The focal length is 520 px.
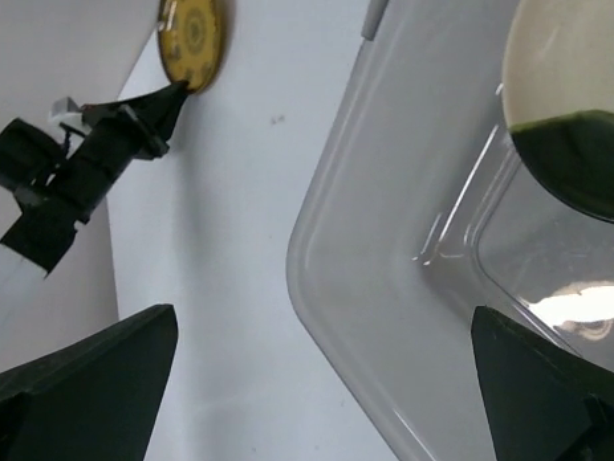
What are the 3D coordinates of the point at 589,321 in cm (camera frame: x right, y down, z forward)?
(15.0, 4.8, 26.5)

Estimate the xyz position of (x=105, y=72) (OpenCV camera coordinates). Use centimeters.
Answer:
(-33.0, -26.0, 88.4)

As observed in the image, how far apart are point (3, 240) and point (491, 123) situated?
1.549 ft

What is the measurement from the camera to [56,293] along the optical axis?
0.926m

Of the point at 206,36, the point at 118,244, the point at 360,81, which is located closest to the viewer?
the point at 360,81

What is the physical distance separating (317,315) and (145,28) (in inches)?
25.93

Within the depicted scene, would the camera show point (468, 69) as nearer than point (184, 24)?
Yes

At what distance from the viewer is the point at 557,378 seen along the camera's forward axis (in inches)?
3.43

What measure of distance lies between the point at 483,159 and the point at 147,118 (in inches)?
17.43

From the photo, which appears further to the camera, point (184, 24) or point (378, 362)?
point (184, 24)

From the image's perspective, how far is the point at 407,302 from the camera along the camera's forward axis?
0.349 m

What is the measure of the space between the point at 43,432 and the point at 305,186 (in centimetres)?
40.0

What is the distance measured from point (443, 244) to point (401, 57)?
0.421 feet

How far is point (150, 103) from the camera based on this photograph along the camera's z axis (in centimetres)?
64.7

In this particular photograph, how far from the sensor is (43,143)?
0.568m

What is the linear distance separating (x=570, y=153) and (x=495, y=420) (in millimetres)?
149

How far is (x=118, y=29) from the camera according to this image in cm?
80.3

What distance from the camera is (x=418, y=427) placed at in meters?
0.255

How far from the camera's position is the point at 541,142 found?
234mm

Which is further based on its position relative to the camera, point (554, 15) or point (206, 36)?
point (206, 36)

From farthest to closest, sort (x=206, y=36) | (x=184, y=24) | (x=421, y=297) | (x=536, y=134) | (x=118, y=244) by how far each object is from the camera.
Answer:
(x=118, y=244)
(x=184, y=24)
(x=206, y=36)
(x=421, y=297)
(x=536, y=134)

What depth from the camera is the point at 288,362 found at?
491mm

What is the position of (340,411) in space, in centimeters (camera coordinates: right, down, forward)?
(2.8, 15.1, 42.8)
